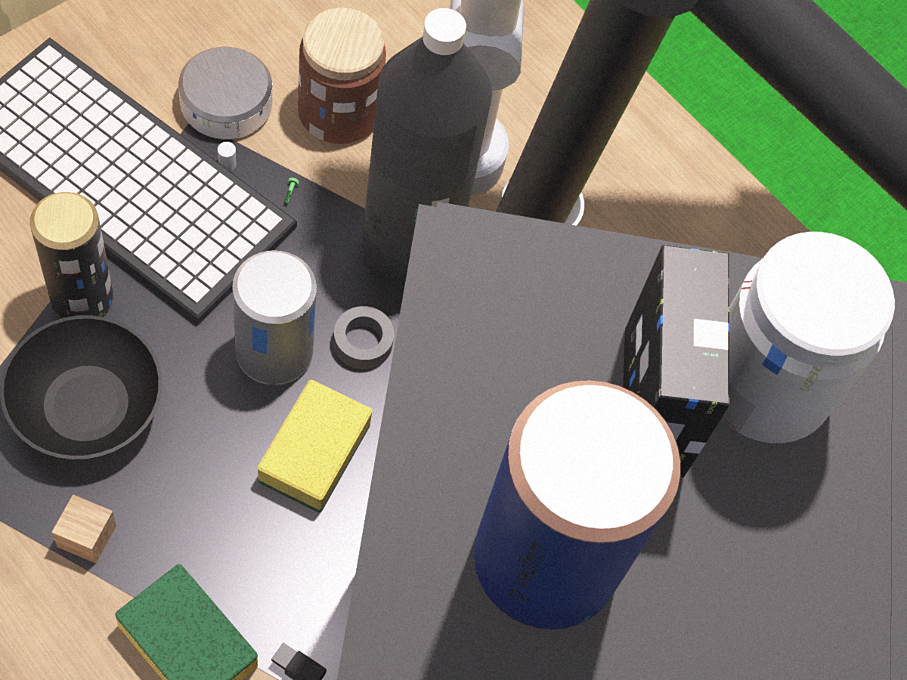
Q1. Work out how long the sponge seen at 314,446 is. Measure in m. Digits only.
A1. 0.10

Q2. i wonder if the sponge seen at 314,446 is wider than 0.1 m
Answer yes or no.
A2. no

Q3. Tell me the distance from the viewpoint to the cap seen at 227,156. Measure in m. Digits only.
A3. 1.39

